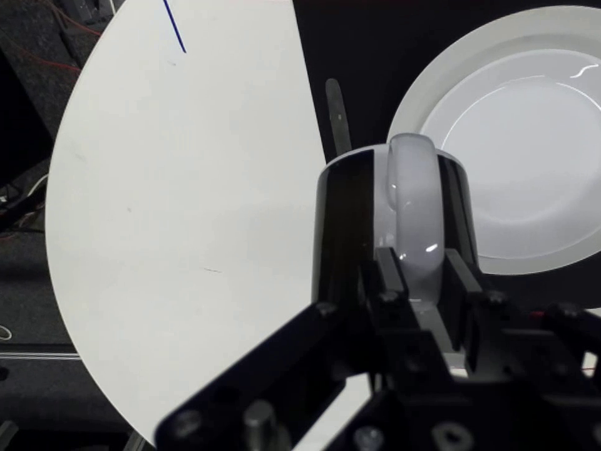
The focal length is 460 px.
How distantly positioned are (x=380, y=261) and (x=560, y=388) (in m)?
0.077

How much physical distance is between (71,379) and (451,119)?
2.173 metres

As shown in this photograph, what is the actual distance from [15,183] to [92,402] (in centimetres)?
114.9

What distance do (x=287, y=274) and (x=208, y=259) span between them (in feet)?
0.299

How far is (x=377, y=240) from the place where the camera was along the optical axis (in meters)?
0.175

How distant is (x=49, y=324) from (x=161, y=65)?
1.767 m

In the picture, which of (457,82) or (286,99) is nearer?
(457,82)

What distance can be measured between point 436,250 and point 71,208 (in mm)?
475

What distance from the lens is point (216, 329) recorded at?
1.965 feet

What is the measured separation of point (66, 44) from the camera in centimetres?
121.9

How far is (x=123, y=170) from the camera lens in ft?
1.592

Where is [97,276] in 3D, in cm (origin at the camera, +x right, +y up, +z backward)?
(-24.7, -6.3, -58.5)

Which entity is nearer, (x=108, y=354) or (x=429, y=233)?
(x=429, y=233)

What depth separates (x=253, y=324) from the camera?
580 millimetres

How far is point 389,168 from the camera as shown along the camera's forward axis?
0.182 m

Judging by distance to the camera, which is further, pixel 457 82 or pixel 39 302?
pixel 39 302

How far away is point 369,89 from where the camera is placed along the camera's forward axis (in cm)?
38.7

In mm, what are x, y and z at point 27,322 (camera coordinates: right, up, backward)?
(-1065, -383, -1892)

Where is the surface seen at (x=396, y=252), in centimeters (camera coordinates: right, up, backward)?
(3.6, -1.0, -16.7)

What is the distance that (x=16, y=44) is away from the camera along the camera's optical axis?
124.9cm

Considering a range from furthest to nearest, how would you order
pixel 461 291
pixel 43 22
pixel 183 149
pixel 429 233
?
pixel 43 22 > pixel 183 149 > pixel 429 233 > pixel 461 291

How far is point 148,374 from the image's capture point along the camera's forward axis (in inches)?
26.90

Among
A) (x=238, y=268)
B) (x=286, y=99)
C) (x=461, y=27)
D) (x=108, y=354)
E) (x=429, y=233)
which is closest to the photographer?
(x=429, y=233)
